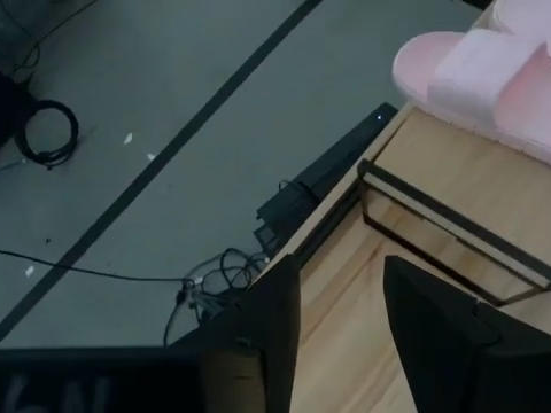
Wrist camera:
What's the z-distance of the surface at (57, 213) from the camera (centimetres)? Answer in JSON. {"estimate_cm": 179}
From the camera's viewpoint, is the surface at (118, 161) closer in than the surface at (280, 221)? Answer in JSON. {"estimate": false}
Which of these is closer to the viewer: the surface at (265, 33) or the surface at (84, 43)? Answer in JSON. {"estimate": "surface at (265, 33)"}
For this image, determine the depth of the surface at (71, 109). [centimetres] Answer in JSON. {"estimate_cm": 198}
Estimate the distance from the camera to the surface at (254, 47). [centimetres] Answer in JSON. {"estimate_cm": 181}
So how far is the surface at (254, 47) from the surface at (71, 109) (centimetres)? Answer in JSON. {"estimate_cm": 99}
